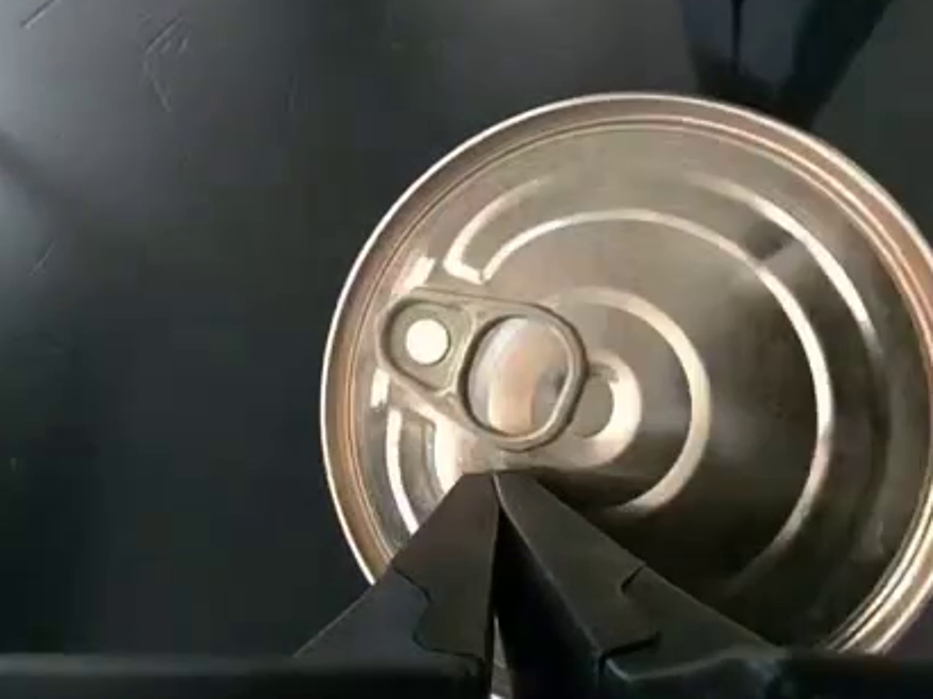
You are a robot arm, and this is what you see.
Query: What's the distance between the gripper's fingertips and the silver-lidded can located at (647, 319)? Use centimeters.
Result: 4 cm in a straight line.
